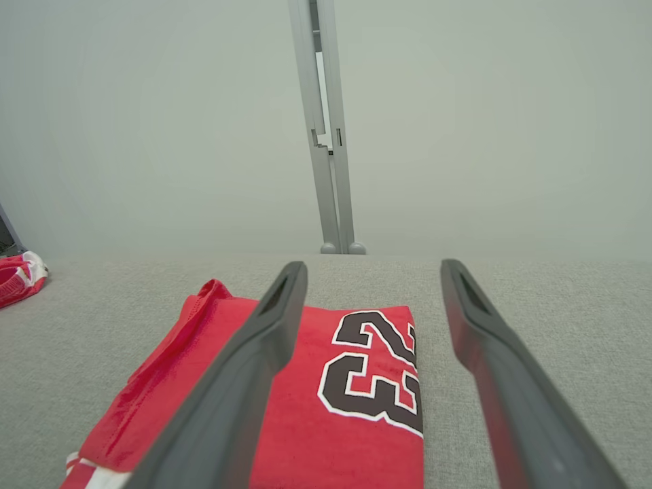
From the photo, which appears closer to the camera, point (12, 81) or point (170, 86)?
point (170, 86)

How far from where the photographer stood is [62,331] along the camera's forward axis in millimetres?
384

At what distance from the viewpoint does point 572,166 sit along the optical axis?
593mm

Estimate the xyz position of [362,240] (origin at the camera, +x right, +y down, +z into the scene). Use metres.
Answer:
(0.088, -0.010, 0.794)

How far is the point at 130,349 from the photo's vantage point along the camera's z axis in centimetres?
34.0

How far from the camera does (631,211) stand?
594mm

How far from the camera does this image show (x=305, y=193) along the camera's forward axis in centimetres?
78.2

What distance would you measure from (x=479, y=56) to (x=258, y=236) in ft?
2.044

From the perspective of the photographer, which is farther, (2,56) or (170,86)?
(2,56)

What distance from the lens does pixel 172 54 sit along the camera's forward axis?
722 millimetres

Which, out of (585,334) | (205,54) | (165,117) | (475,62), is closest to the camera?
(585,334)

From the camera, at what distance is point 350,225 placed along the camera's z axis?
0.787 meters

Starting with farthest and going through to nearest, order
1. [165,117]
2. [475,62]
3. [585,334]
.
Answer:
[165,117]
[475,62]
[585,334]

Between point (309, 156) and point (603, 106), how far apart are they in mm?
568

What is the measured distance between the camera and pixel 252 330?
83 mm

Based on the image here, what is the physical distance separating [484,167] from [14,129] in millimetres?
1183

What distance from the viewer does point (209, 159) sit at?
2.662 ft

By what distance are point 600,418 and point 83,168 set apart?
1137mm

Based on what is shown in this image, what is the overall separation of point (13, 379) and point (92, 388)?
3.72 inches

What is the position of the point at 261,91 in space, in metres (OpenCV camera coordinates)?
(-0.131, -0.316, 0.704)

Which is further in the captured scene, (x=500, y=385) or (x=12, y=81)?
(x=12, y=81)

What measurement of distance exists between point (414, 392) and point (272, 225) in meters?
0.663

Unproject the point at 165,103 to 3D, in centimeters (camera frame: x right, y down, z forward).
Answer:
(-35.6, -31.4, 77.7)
